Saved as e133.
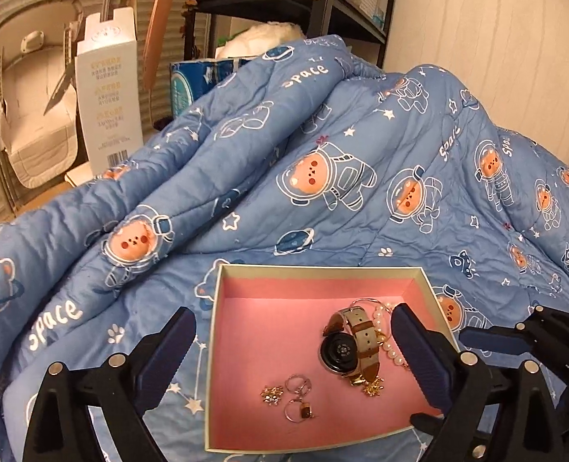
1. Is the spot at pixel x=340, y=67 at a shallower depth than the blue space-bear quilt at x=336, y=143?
No.
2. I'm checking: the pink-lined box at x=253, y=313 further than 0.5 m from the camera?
No.
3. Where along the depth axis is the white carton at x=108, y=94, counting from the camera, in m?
0.311 m.
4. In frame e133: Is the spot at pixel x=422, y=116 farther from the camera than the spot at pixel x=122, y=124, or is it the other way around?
The spot at pixel x=122, y=124.
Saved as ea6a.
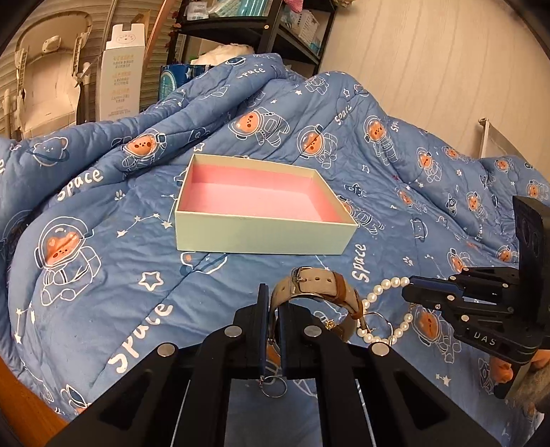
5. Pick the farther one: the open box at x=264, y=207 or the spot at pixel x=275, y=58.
The spot at pixel x=275, y=58.
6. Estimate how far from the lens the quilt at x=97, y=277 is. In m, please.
0.142 m.
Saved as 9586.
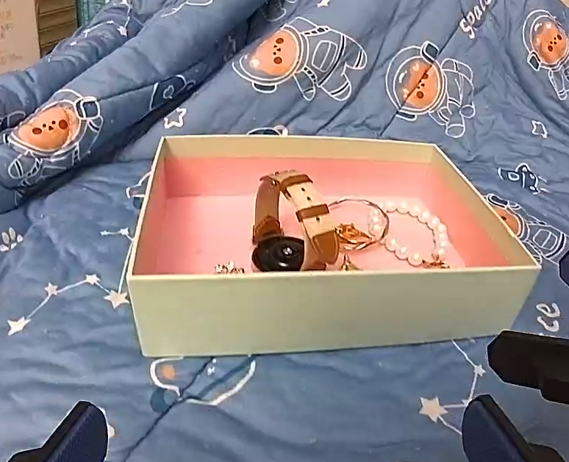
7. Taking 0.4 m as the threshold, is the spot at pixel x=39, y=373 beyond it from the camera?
No.
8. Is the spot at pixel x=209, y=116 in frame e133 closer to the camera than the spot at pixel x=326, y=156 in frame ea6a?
Yes.
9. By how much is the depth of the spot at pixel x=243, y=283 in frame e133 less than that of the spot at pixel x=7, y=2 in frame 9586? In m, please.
0.203 m.
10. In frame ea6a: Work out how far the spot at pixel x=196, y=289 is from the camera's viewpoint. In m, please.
0.178 m.
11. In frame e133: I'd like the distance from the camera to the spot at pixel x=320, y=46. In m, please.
0.350 m.
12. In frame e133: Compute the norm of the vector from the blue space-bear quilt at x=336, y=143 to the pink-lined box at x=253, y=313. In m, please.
0.203 m.
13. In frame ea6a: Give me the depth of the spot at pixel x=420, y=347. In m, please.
0.173 m.
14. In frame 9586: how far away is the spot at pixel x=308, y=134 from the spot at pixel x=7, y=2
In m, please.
0.417 m.
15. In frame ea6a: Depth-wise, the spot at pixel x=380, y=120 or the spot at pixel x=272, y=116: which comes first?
The spot at pixel x=272, y=116.
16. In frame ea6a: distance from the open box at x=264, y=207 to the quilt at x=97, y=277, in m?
0.235 m.
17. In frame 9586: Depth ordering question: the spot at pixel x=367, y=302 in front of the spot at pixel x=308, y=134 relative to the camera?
Yes.
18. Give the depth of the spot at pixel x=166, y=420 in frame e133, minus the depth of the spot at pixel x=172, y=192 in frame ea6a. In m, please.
-0.149 m.
